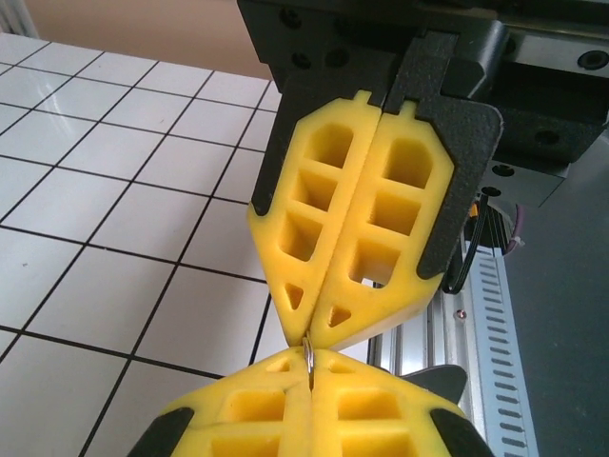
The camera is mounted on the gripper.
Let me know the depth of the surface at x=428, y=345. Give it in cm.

34.8 cm

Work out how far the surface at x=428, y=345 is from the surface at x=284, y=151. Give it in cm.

30.6 cm

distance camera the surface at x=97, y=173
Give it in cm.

45.5 cm

